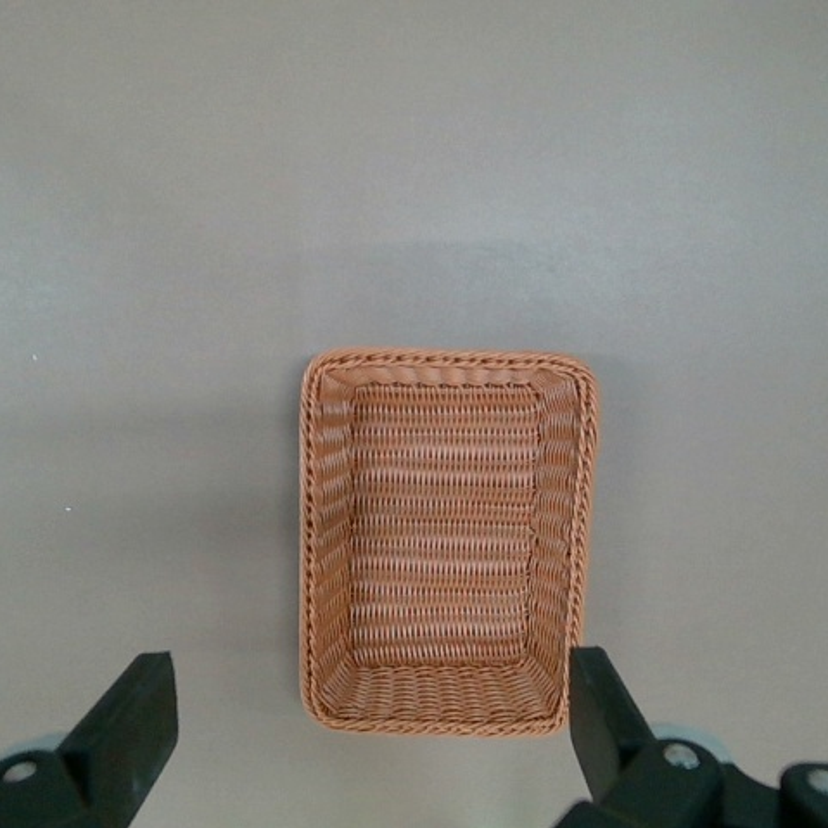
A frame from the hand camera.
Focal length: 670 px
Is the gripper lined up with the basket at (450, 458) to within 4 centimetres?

No

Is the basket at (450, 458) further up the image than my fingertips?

Yes

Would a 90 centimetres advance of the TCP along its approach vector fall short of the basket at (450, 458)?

No

